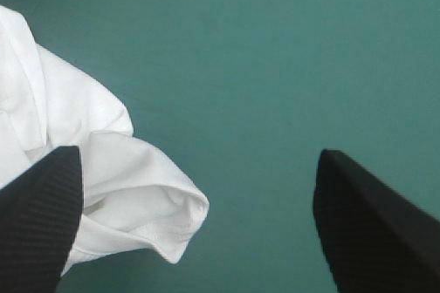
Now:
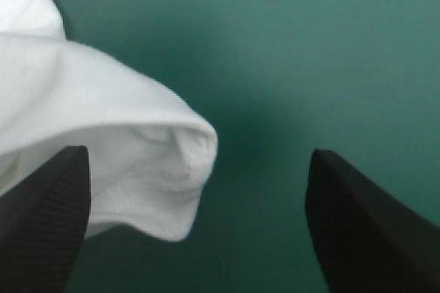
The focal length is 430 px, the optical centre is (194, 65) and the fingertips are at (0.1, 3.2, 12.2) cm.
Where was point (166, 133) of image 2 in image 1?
[185, 195]
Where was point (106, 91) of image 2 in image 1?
[168, 170]
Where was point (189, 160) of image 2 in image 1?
[192, 216]
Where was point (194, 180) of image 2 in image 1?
[191, 228]
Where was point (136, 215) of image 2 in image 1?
[157, 243]
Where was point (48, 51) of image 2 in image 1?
[142, 146]
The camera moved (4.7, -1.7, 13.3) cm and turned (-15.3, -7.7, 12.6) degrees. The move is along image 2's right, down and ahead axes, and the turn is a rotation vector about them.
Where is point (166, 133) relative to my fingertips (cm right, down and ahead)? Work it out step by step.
Same point in image 1: (185, 195)
Lens distortion: small
Without the rotation = (185, 195) rotated by (15.3, 7.7, -12.6) degrees = (257, 70)
Disparity in x = 257 - 166 = 91 px
Pixels from centre = 257 - 194 = 63 px
Depth = (focal length * move right - pixels from centre * move ahead) / disparity = (430 * 4.7 - 63 * 13.3) / 91 = (2021 - 837.9) / 91 = 1183.1 / 91 = 13.0 cm
Right of the camera = (x - centre x) * depth / focal length = (166 - 194) * 13.0 / 430 = -0.8 cm
Down from the camera = (y - centre y) * depth / focal length = (133 - 65) * 13.0 / 430 = 2.1 cm
Offset = (right, down, depth) - fingertips = (-0.8, 2.1, 13.0) - (0.1, 3.2, 12.2) = (-0.9, -1.1, 0.8) cm
Is that point where the fingertips would close? maybe
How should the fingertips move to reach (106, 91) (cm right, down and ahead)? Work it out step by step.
Same point in image 1: (168, 170)
Lens distortion: small
Without the rotation = (168, 170) rotated by (15.3, 7.7, -12.6) degrees = (236, 51)
Disparity in x = 236 - 106 = 130 px
Pixels from centre = 236 - 194 = 42 px
Depth = (focal length * move right - pixels from centre * move ahead) / disparity = (430 * 4.7 - 42 * 13.3) / 130 = (2021 - 558.6) / 130 = 1462.4 / 130 = 11.2 cm
Right of the camera = (x - centre x) * depth / focal length = (106 - 194) * 11.2 / 430 = -2.3 cm
Down from the camera = (y - centre y) * depth / focal length = (91 - 65) * 11.2 / 430 = 0.7 cm
Offset = (right, down, depth) - fingertips = (-2.3, 0.7, 11.2) - (0.1, 3.2, 12.2) = (-2.4, -2.5, -1.0) cm
Is that point where the fingertips would close? no
